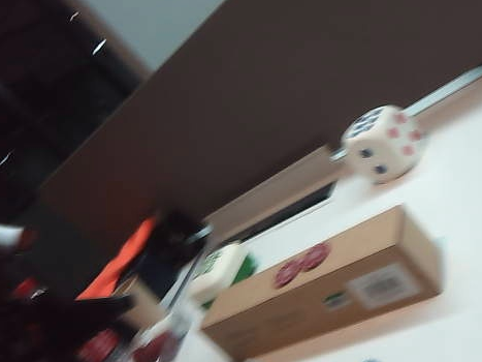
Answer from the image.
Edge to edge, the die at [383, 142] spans 10.8 centimeters.
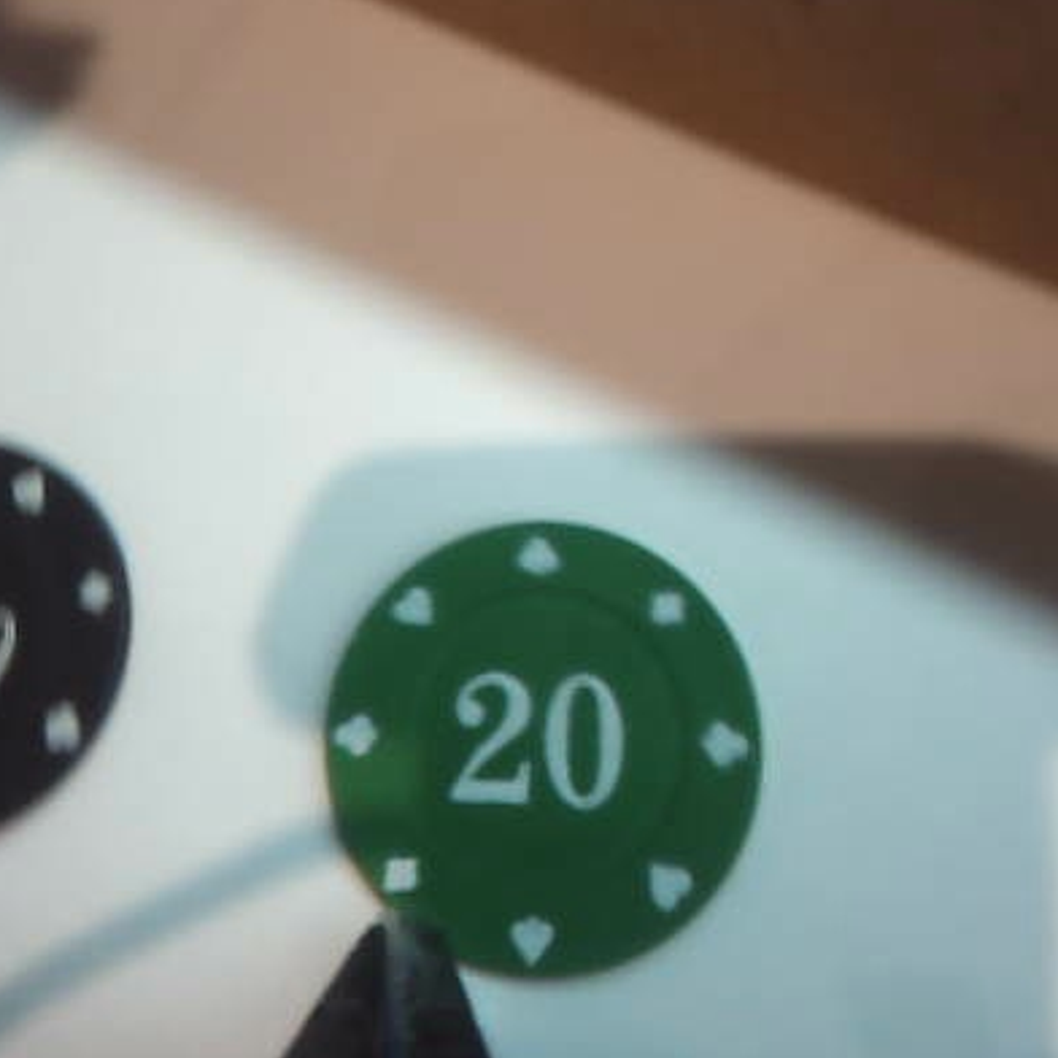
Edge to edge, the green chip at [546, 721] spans 3.9 centimeters.
